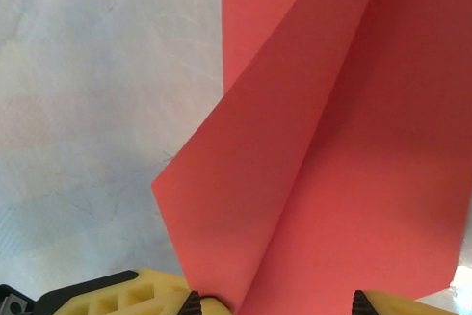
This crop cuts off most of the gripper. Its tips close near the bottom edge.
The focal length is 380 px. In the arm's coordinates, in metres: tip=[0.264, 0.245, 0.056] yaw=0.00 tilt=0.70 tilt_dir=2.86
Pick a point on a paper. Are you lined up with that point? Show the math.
Paper: pixel (380, 127)
Where the gripper would land if lowered vertically: (360, 242)
Gap right in the image ~ 0.005 m
Gap up in the image ~ 0.039 m
Image right, in the arm's axes = (cos(yaw), sin(yaw)) = (cos(0.00), sin(0.00)) = (1.000, 0.000)
Image up, in the arm's axes = (-sin(yaw), cos(yaw)) = (0.000, 1.000)
Move = gap right * image right + gap up * image up = 0.005 * (1.000, 0.000) + 0.039 * (0.000, 1.000) = (0.005, 0.039) m
Goal = tip + move = (0.264, 0.245) + (0.005, 0.039) = (0.269, 0.284) m
Distance to move = sqrt(0.005**2 + 0.039**2) = 0.039 m
Lined up (within 0.02 m)? 0.039 >= 0.02, so no
